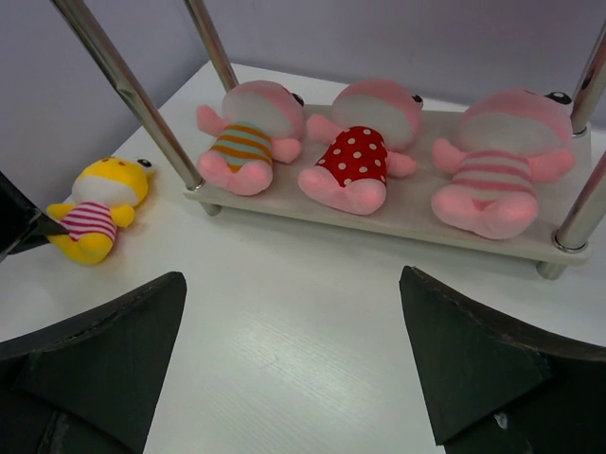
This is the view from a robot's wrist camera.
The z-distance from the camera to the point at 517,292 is 412 mm.
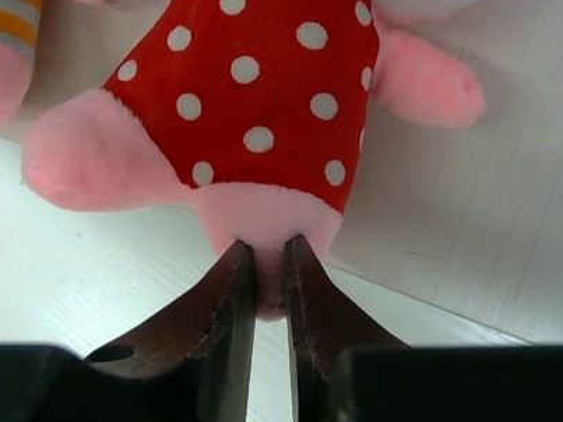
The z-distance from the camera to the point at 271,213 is 149 mm.
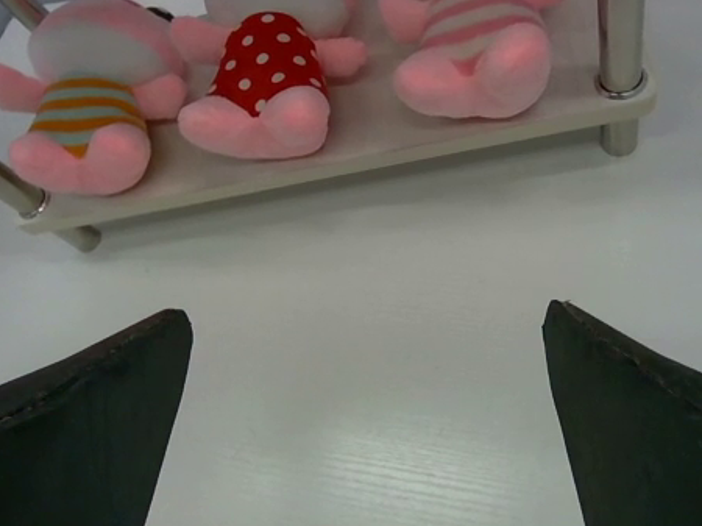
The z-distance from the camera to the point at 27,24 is 537 mm.
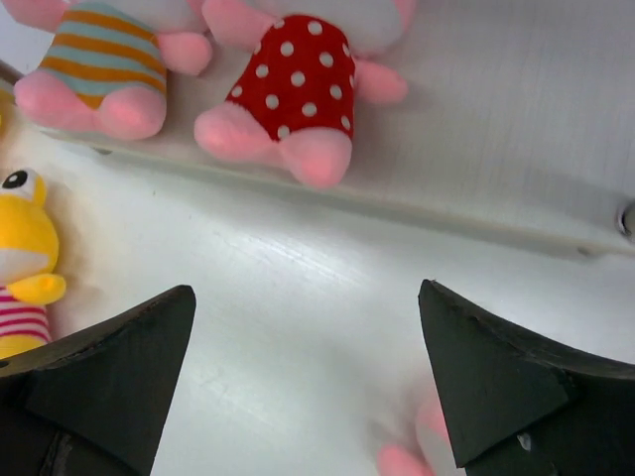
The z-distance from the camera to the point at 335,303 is 324 mm.
